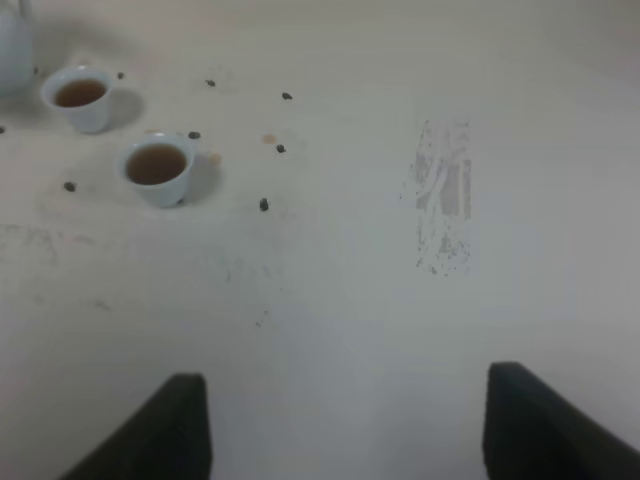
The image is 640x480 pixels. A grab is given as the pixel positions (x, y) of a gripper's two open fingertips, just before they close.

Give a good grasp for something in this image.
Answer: [[104, 198], [216, 165]]

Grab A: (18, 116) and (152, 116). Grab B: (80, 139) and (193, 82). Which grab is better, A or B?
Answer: A

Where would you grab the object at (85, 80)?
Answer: [[36, 126], [136, 95]]

